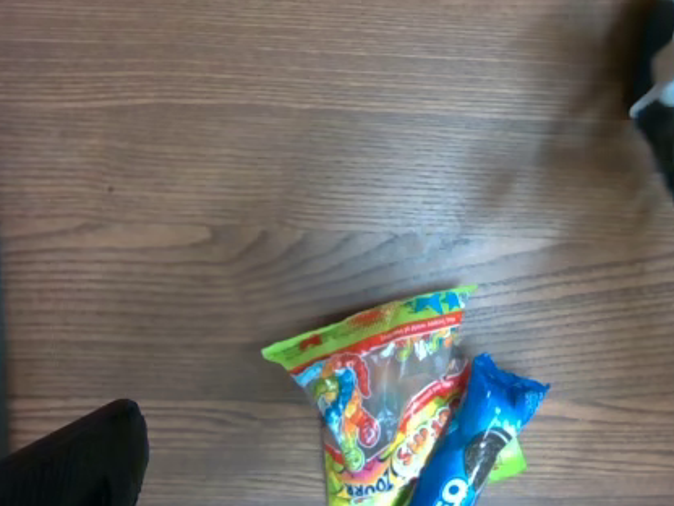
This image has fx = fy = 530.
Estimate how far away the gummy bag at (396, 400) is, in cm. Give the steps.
Actual span ≈ 11.2 cm
Endpoints: (364, 311), (420, 467)
Span in the image = sqrt((420 - 364)^2 + (467 - 311)^2) = 166 px
Depth = focal length * actual span / span in the image = 530 * 11.2 / 166 = 35.8 cm
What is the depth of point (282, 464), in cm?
37.6
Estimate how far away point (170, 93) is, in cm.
37.5
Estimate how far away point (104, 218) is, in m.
0.37
